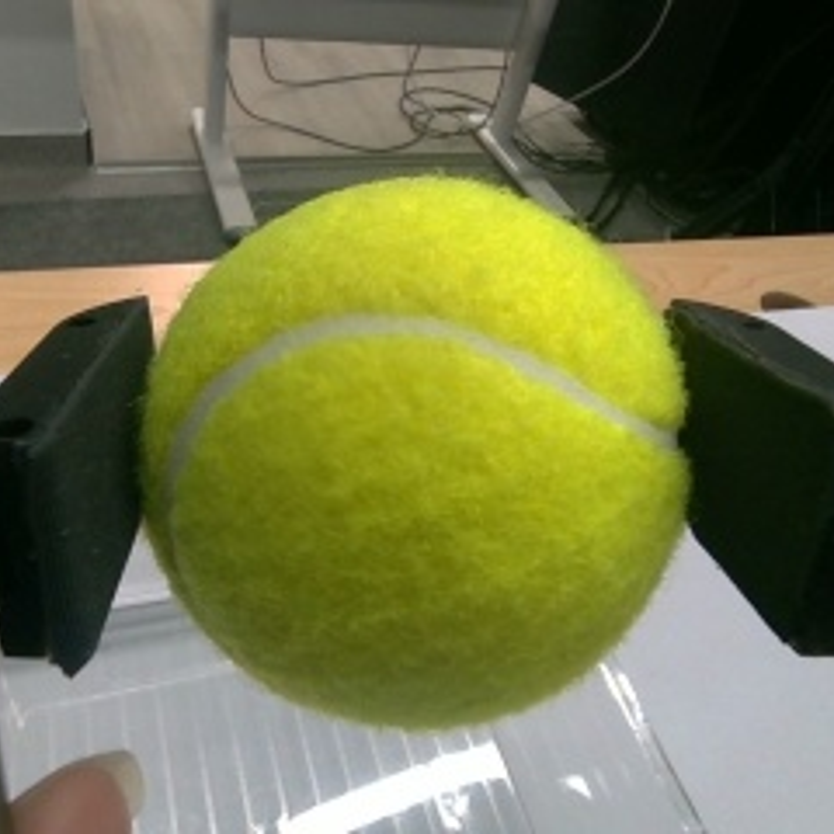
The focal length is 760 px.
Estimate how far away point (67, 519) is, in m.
0.080
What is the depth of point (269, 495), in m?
0.084
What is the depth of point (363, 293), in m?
0.084
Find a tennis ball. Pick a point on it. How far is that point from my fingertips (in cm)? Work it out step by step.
Where the fingertips would meet: pixel (391, 384), depth ≈ 10.8 cm
Tennis ball: pixel (415, 481), depth ≈ 8.0 cm
Forward = object depth − fingertip depth = 8.0 − 10.8 = -2.8 cm
Right of the fingertips ≈ 0.1 cm
Down from the fingertips ≈ 1.1 cm
Distance = √(forward² + right² + down²) = √((-2.8)² + 0.1² + 1.1²) = 3.0 cm
